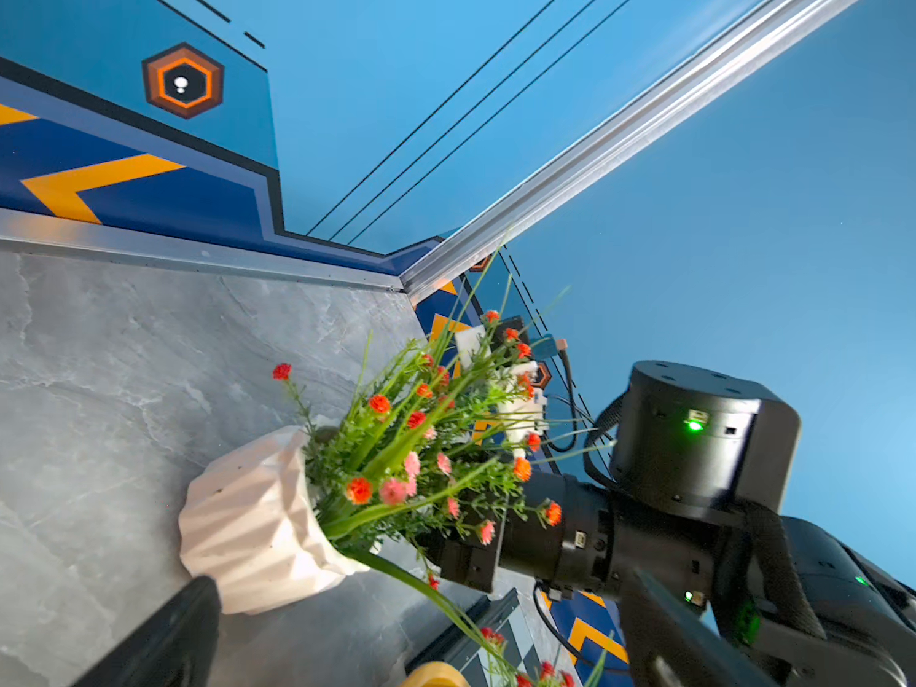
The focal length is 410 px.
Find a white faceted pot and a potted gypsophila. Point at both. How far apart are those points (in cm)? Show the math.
White faceted pot: at (253, 539), depth ~ 21.0 cm
Potted gypsophila: at (294, 505), depth ~ 20.3 cm
Gap in the image plane ~ 2.9 cm
Depth gap = 21.0 - 20.3 = 0.7 cm
Total distance = sqrt(gap in the image plane**2 + depth gap**2) = sqrt(2.9**2 + 0.7**2) = 3.0 cm
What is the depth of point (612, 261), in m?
0.584
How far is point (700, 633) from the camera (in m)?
0.075
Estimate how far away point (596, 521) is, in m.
0.222
